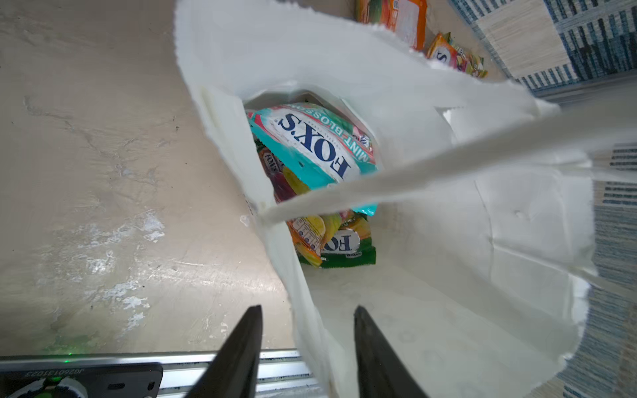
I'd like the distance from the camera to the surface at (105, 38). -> It's roughly 232 mm from the lens.
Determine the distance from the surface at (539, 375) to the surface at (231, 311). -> About 315 mm.
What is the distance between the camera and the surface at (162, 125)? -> Somewhere near 261 mm.
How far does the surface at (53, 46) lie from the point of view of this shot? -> The depth is 215 mm.
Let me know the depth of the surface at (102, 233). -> Roughly 244 mm.
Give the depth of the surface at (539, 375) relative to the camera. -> About 146 mm.
